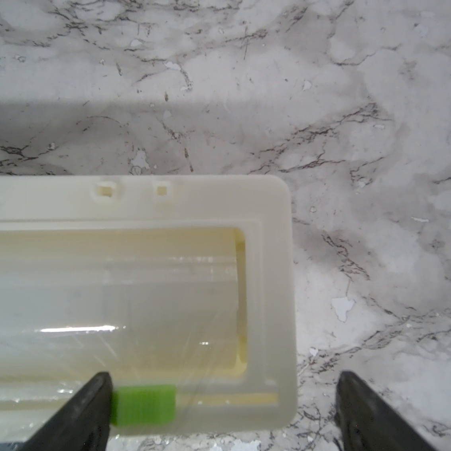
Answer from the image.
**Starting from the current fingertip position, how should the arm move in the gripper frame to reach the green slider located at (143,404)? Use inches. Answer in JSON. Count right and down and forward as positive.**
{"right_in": -1.1, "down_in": 0.3, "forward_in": 0.0}

